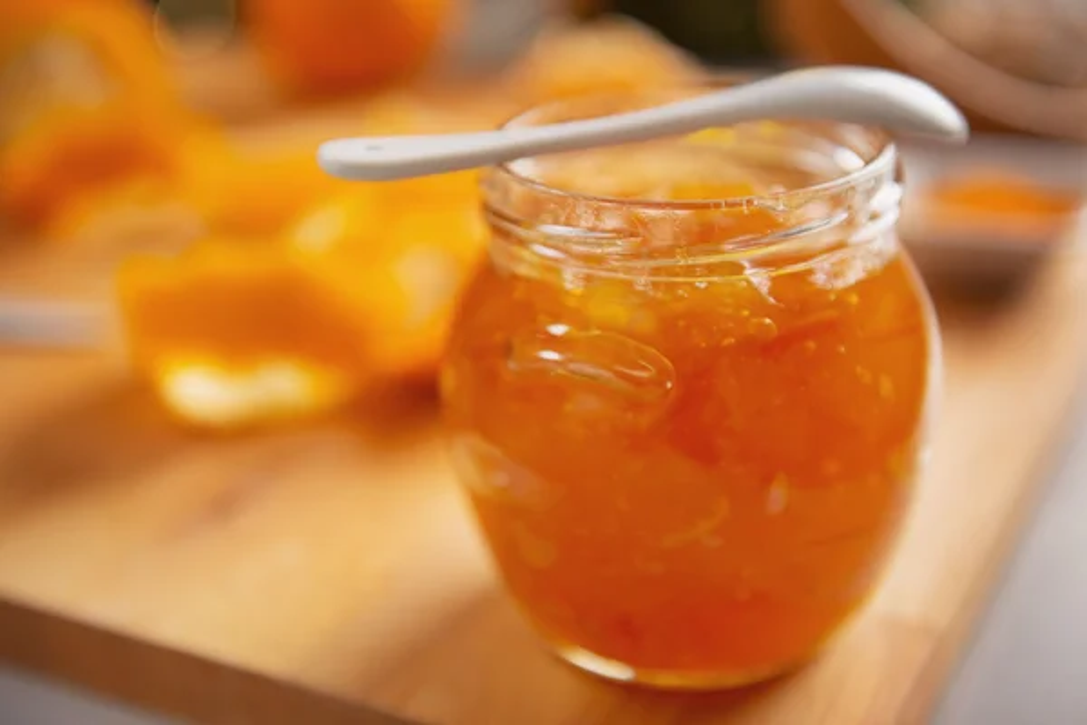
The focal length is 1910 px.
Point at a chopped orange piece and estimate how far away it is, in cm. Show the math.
Pixel: (241, 334)
Opposite edges: (120, 299), (365, 367)
Apparent size = sqrt((365 - 120)^2 + (367 - 299)^2) = 254 px
Actual size ≈ 5.3 cm
Depth = focal length * actual size / apparent size = 1910 * 5.3 / 254 = 39.9 cm
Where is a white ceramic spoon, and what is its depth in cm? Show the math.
Pixel: (660, 122)
Opposite edges: (323, 160), (948, 100)
Apparent size = sqrt((948 - 323)^2 + (160 - 100)^2) = 628 px
Actual size ≈ 9.6 cm
Depth = focal length * actual size / apparent size = 1910 * 9.6 / 628 = 29.2 cm
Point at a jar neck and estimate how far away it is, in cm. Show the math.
Pixel: (691, 227)
Opposite edges: (495, 234), (897, 216)
Apparent size = sqrt((897 - 495)^2 + (234 - 216)^2) = 402 px
Actual size ≈ 6.3 cm
Depth = focal length * actual size / apparent size = 1910 * 6.3 / 402 = 29.9 cm
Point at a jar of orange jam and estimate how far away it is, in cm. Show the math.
Pixel: (692, 390)
Opposite edges: (660, 684), (720, 129)
Apparent size = sqrt((720 - 660)^2 + (684 - 129)^2) = 558 px
Actual size ≈ 8.7 cm
Depth = focal length * actual size / apparent size = 1910 * 8.7 / 558 = 29.8 cm
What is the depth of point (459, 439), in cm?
31.7
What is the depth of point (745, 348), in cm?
29.0
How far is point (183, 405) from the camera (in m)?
0.405
